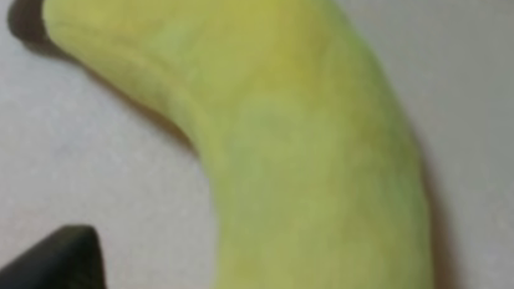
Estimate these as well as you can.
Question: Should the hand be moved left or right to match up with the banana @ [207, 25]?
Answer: left

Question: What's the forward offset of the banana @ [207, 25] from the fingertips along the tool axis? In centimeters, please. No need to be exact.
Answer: 5

